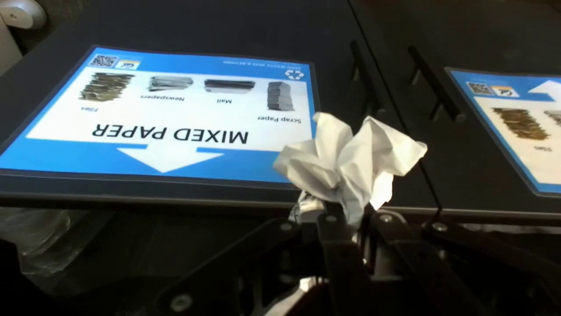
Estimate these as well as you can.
<question>Tell me which of pixel (121, 54) and pixel (58, 90) is more distant from the lens.</question>
<answer>pixel (121, 54)</answer>
<question>Pixel (181, 52) — depth in mm? Just the number.</question>
<answer>432</answer>
<question>How far is pixel (200, 29) from where the picture was taken in mm? Just the number.</question>
<answer>488</answer>
<question>Tell me the distance between the camera and pixel (501, 29). (in mm) Just the number.</question>
<answer>579</answer>
<question>What distance is pixel (293, 28) from the camera at in mm? Just the number.</question>
<answer>518</answer>
<question>Does pixel (291, 62) fall at a range of less than 180 mm from the camera?</question>
<answer>no</answer>
<question>I need the actual distance from pixel (181, 52) to pixel (291, 62), not the on-screen one. (in mm) Just the number.</question>
<answer>148</answer>
<question>How far is it from pixel (58, 90) over to pixel (200, 29) in mm? Just the number.</question>
<answer>219</answer>
